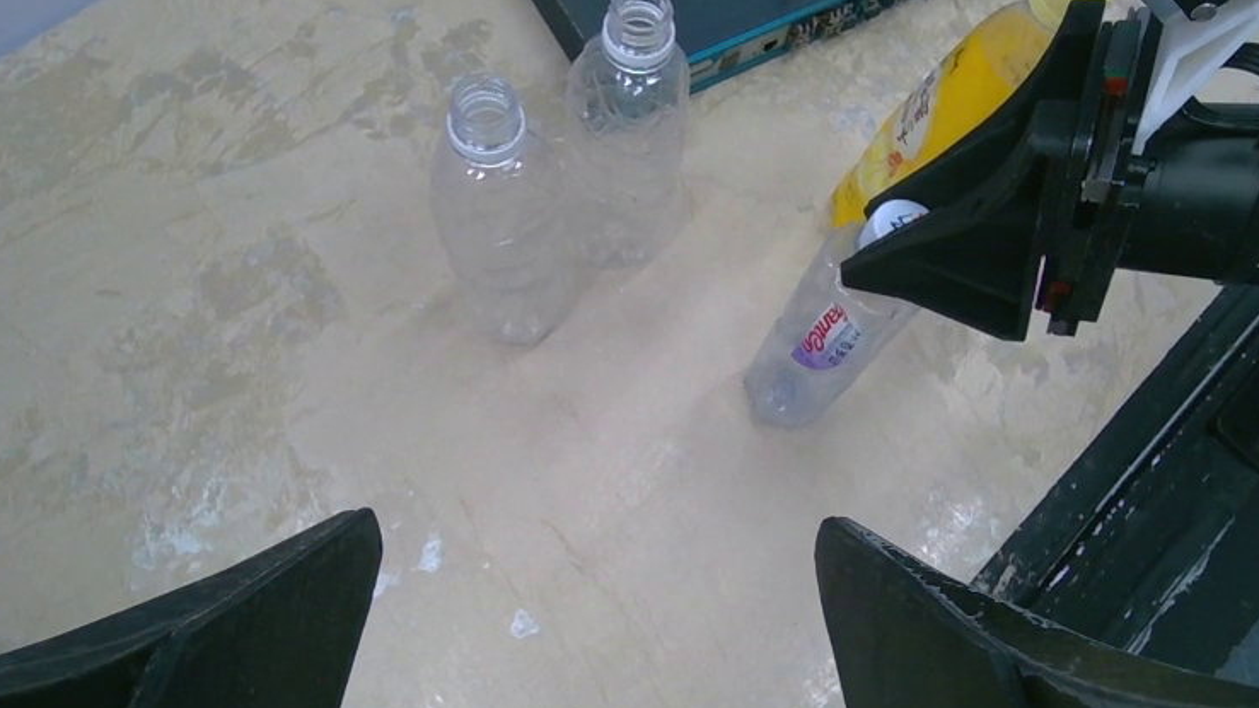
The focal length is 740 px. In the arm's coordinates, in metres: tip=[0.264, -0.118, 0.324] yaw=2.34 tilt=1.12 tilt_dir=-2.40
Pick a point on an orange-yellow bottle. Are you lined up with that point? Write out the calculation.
Orange-yellow bottle: pixel (986, 67)
Spot straight below the gripper: (583, 591)
Gap right in the picture ≈ 0.193 m
Gap up in the picture ≈ 0.246 m
Picture right, in the arm's axes = (cos(yaw), sin(yaw)) = (cos(2.34), sin(2.34)) = (-0.696, 0.718)
Picture up, in the arm's axes = (-sin(yaw), cos(yaw)) = (-0.718, -0.696)
Move = gap right × picture right + gap up × picture up = 0.193 × (-0.696, 0.718) + 0.246 × (-0.718, -0.696) = (-0.311, -0.033) m
New position = tip + move = (0.264, -0.118) + (-0.311, -0.033) = (-0.047, -0.151) m
Length of the move = √((-0.311)² + (-0.033)²) = 0.313 m
Lined up (within 0.02 m)? 0.313 ≥ 0.02, so no
